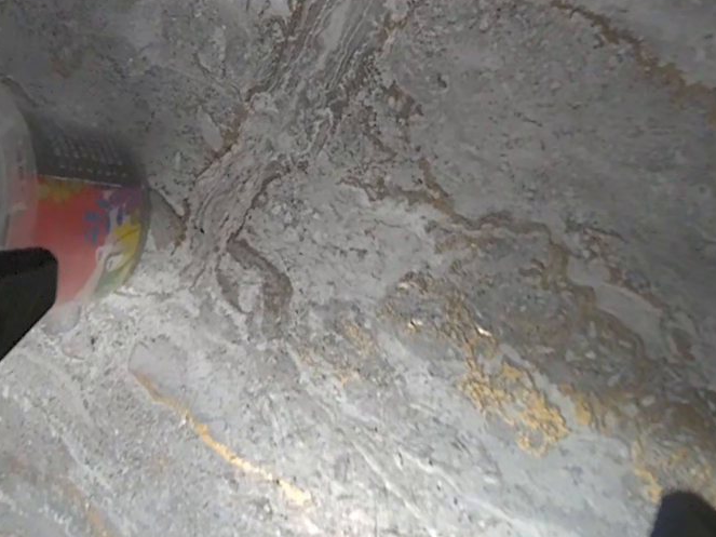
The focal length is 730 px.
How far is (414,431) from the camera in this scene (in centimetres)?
19.1

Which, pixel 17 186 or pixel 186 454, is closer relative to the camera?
pixel 17 186

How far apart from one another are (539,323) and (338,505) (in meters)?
0.069

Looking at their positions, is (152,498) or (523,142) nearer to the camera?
(523,142)

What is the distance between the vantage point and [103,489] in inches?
9.19

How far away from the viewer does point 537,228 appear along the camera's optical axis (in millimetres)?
178

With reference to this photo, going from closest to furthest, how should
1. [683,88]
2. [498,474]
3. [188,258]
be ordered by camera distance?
[683,88]
[498,474]
[188,258]

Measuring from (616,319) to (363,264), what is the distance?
0.062 metres

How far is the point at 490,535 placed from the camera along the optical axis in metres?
0.185

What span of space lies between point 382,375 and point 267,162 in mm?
63

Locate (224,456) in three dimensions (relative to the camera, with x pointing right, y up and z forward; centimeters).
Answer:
(-3.9, -4.7, 21.5)

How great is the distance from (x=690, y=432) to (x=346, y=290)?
0.275 feet

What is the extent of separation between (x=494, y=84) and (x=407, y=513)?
3.98 inches

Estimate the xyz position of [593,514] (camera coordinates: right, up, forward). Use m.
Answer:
(0.051, -0.048, 0.175)

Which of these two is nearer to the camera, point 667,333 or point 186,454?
point 667,333

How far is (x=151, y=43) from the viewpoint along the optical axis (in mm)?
224

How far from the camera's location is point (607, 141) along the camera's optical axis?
6.70 inches

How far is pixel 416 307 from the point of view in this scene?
0.190 metres

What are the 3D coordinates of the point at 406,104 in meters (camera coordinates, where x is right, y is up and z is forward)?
(0.012, 0.041, 0.190)

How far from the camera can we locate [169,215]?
0.728 feet

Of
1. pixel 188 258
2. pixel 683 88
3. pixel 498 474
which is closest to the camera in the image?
pixel 683 88

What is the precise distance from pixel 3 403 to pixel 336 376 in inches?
4.98

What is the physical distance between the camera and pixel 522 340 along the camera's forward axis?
7.08 inches
